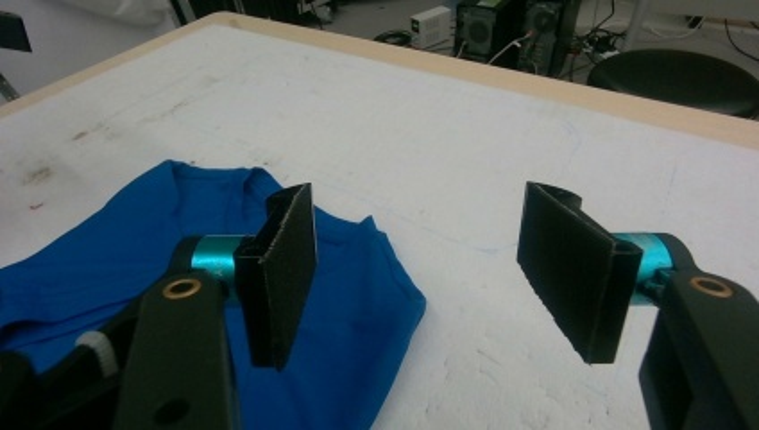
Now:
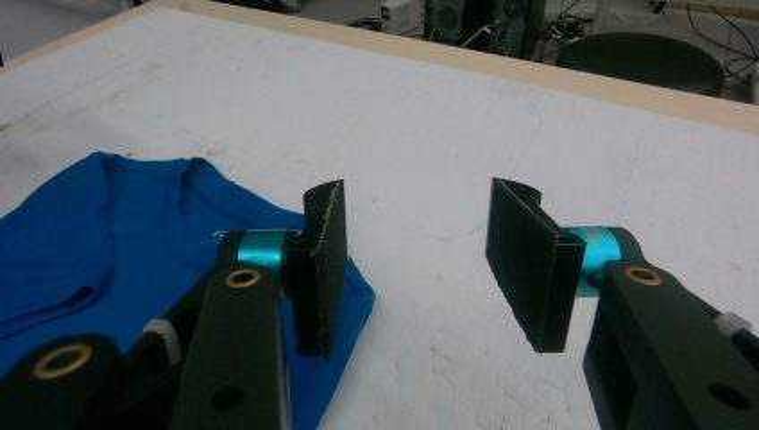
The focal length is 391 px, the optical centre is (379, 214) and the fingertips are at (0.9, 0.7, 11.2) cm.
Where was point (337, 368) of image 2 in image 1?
[394, 363]
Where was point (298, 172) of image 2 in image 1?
[348, 184]
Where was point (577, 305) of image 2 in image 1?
[630, 315]
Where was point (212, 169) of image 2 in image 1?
[270, 178]
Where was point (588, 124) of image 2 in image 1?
[625, 145]
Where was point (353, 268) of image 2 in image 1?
[403, 274]
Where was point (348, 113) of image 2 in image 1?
[393, 129]
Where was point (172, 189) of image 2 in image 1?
[235, 196]
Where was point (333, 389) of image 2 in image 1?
[391, 382]
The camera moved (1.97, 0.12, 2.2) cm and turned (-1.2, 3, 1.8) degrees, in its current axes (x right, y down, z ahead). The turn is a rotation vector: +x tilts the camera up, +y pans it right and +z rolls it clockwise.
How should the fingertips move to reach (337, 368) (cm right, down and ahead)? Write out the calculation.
In image 1: (394, 363)
Lens distortion: small
Without the rotation = (394, 363) rotated by (1.2, -3, -1.8) degrees = (378, 353)
Shift in x = 378 - 337 = 41 px
Pixels from centre = 378 - 379 = -1 px
Depth = (focal length * move right - pixels from centre * move ahead) / shift = (391 * 1.97 - (-1) * 2.2) / 41 = (770.27 - (-2.2)) / 41 = 772.47 / 41 = 18.8 cm
Right of the camera = (x - centre x) * depth / focal length = (337 - 379) * 18.8 / 391 = -2.0 cm
Down from the camera = (y - centre y) * depth / focal length = (368 - 214) * 18.8 / 391 = 7.4 cm
Offset = (right, down, depth) - fingertips = (-2.0, 7.4, 18.8) - (0.9, 0.7, 11.2) = (-2.9, 6.7, 7.6) cm
Between the fingers? no
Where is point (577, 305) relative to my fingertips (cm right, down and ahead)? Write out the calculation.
In image 1: (630, 315)
Lens distortion: small, but there's too little parallax to triangulate reliably
Depth ~ 20.7 cm
Right of the camera = (x - centre x) * depth / focal length = (577 - 379) * 20.7 / 391 = 10.5 cm
Down from the camera = (y - centre y) * depth / focal length = (305 - 214) * 20.7 / 391 = 4.8 cm
Offset = (right, down, depth) - fingertips = (10.5, 4.8, 20.7) - (0.9, 0.7, 11.2) = (9.6, 4.1, 9.5) cm
Between the fingers? no
